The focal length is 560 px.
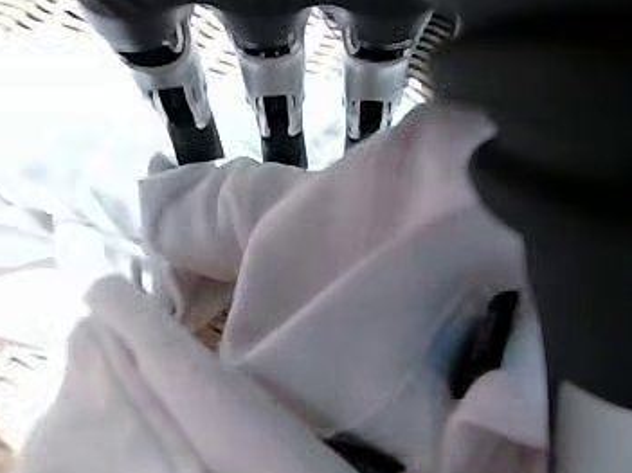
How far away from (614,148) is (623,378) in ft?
0.083

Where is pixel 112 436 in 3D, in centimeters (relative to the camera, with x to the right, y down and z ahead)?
(-4.4, 4.3, 11.5)

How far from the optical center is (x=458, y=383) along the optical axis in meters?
0.106

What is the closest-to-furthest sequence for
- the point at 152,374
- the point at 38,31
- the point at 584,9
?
the point at 584,9 < the point at 152,374 < the point at 38,31

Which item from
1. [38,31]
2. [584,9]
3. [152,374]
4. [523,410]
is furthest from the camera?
[38,31]

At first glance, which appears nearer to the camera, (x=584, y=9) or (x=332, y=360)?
(x=584, y=9)

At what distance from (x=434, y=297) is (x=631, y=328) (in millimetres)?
48

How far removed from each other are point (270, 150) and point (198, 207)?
0.033 metres

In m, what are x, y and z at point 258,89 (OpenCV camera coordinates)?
(-0.015, -0.036, 0.152)

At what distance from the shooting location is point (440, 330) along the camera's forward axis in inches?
4.18

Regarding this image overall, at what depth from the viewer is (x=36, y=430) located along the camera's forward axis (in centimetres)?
12.1

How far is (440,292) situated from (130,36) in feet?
0.266

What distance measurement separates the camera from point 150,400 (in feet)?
0.394

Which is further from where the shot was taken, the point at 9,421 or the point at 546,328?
the point at 9,421

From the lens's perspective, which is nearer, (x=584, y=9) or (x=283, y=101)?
(x=584, y=9)

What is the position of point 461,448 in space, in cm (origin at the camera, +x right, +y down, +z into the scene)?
(2.9, 4.1, 10.6)

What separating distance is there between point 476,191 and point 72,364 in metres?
0.107

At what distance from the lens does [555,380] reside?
0.221 feet

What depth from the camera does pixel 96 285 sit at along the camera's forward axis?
0.143 metres

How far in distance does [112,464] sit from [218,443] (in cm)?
2.3

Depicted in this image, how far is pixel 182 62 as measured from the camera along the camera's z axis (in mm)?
138

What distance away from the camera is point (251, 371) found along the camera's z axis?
4.76 inches

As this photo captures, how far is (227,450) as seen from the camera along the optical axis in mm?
107
